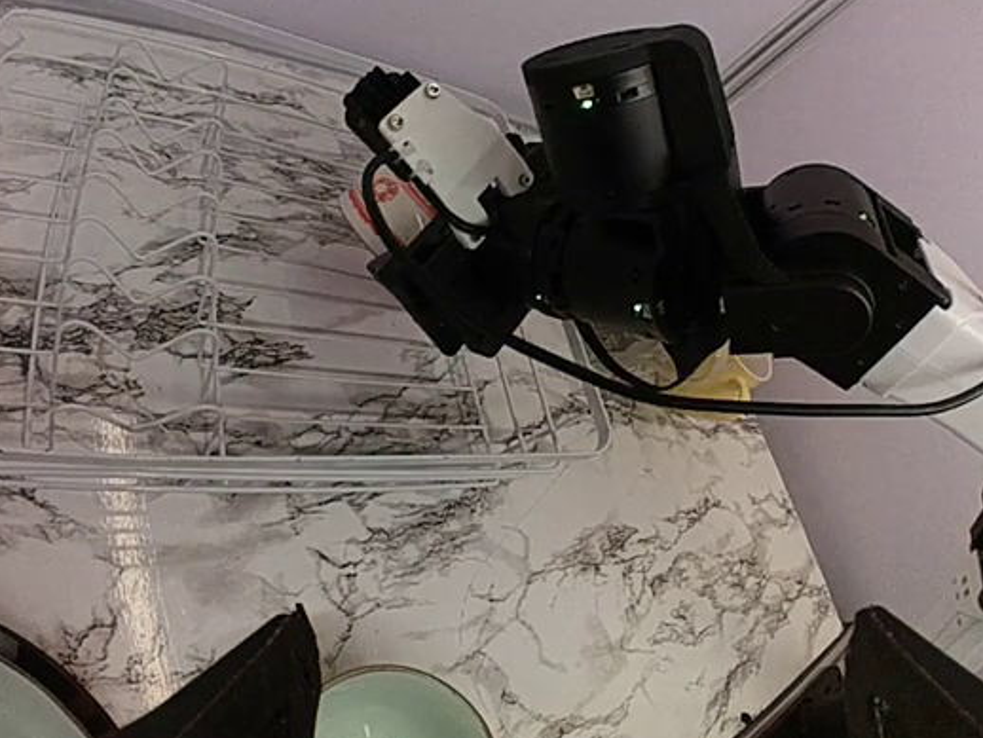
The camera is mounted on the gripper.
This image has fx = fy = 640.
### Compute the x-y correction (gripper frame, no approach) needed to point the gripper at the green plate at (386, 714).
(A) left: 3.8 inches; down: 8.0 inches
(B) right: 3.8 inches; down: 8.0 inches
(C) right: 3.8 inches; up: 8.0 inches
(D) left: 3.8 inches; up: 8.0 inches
A

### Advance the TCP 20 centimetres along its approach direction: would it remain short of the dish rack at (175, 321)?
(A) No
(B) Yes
B

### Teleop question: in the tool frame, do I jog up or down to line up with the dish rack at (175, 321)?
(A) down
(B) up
A

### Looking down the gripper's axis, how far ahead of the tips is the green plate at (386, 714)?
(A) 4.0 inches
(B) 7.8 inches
A

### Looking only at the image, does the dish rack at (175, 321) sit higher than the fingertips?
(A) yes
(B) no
A

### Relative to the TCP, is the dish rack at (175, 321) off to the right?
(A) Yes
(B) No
B

